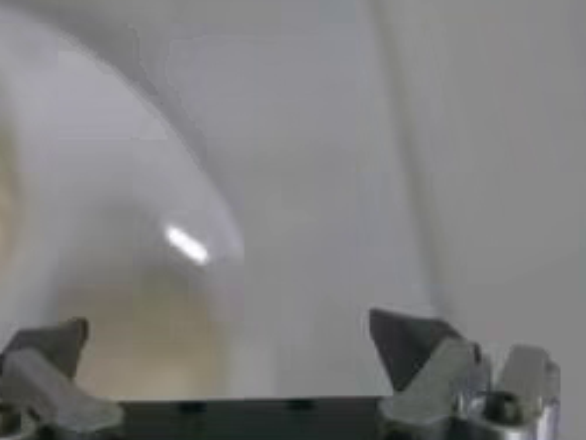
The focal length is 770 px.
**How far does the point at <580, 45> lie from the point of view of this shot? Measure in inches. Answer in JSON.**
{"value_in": 17.2}

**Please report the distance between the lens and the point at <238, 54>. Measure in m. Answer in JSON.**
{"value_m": 0.441}

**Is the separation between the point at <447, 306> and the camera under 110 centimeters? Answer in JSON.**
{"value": true}

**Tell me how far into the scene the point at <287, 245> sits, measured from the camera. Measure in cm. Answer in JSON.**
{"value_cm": 43.4}

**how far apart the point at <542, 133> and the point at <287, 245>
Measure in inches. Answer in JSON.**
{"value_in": 6.4}

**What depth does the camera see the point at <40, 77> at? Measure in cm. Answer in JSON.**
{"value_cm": 32.9}

